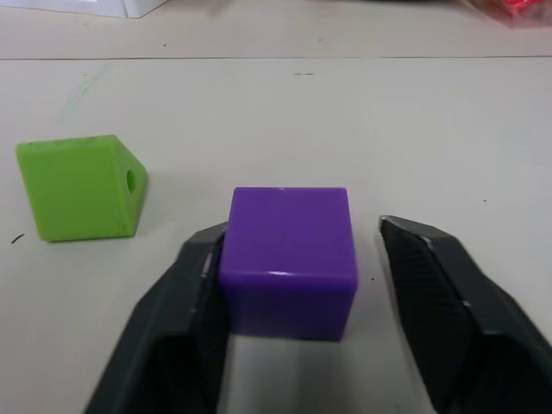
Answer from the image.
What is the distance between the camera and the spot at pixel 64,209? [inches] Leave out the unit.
3.8

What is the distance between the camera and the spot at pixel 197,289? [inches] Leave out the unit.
2.6

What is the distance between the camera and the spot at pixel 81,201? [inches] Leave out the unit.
3.8

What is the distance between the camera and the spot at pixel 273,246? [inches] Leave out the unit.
3.1

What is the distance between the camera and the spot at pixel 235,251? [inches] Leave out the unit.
3.0

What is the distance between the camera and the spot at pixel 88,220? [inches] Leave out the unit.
3.9

